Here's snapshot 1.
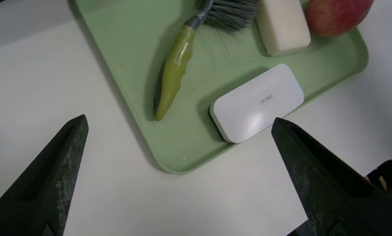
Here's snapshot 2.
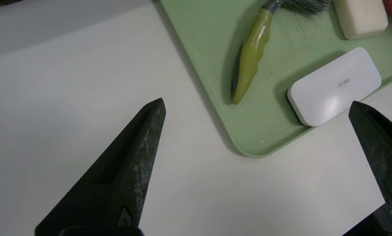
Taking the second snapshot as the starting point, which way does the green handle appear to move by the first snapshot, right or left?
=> left
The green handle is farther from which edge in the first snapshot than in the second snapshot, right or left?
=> right
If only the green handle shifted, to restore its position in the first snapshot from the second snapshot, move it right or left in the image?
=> left
